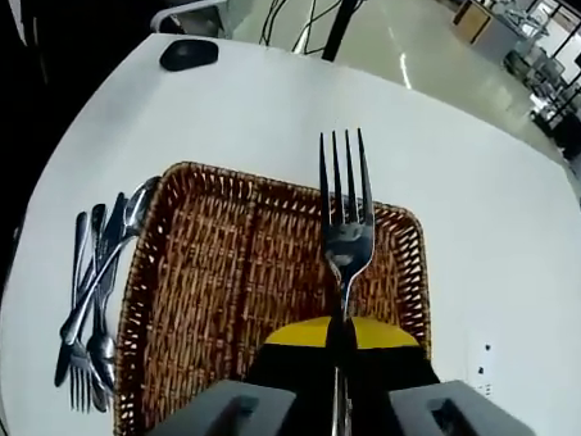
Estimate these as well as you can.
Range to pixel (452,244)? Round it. roughly 31cm
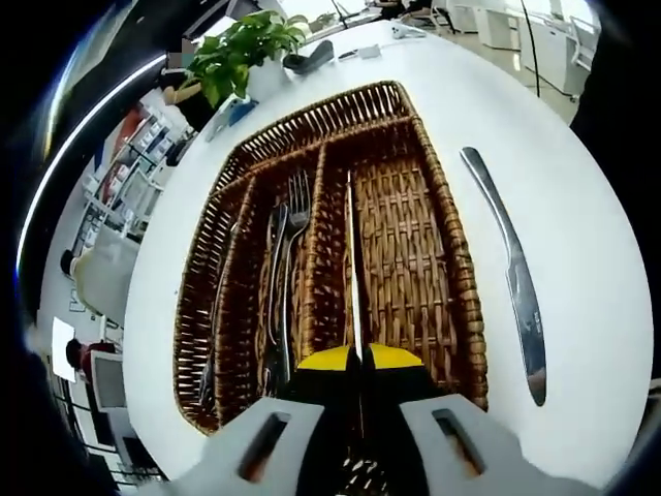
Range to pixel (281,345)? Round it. roughly 16cm
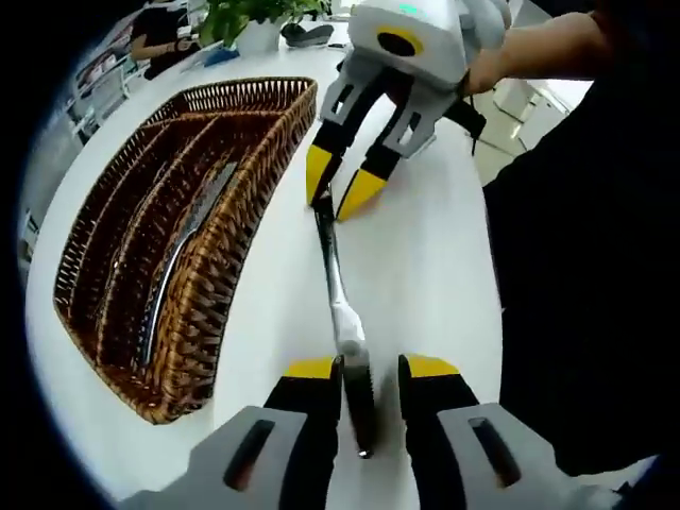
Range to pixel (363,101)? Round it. roughly 14cm
